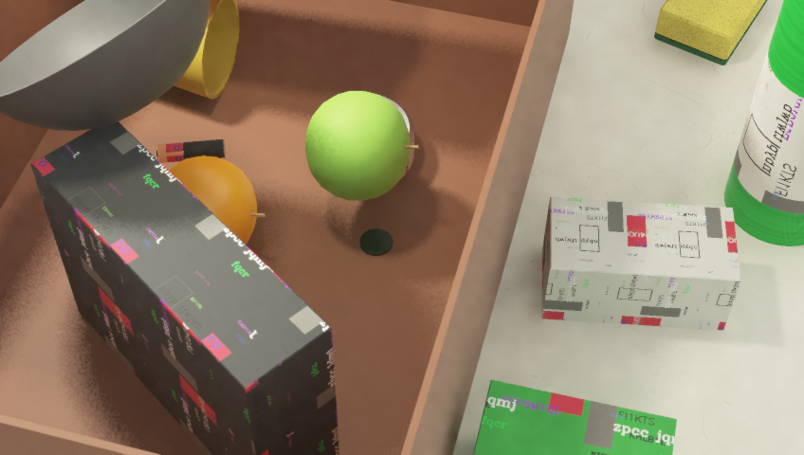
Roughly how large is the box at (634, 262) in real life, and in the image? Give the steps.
Actual span ≈ 13.8 cm
Endpoints: (543, 257), (738, 269)
Span in the image = sqrt((738 - 543)^2 + (269 - 257)^2) = 195 px
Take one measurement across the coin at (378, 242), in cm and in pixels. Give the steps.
Actual span ≈ 2.5 cm
Endpoints: (359, 242), (392, 242)
Span in the image = 392 - 359 = 33 px
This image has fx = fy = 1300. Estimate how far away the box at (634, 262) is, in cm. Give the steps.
Distance from the camera = focal length * actual span / span in the image = 1300 * 13.8 / 195 = 92.0 cm
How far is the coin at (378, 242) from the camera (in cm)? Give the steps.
Distance from the camera = focal length * actual span / span in the image = 1300 * 2.5 / 33 = 98.5 cm
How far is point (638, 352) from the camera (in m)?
0.949
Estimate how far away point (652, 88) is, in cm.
111.7
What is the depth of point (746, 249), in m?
1.009
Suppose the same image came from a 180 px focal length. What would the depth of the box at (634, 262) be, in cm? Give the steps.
Distance from the camera = focal length * actual span / span in the image = 180 * 13.8 / 195 = 12.7 cm
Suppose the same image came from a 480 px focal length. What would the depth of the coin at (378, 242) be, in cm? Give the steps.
Distance from the camera = focal length * actual span / span in the image = 480 * 2.5 / 33 = 36.4 cm
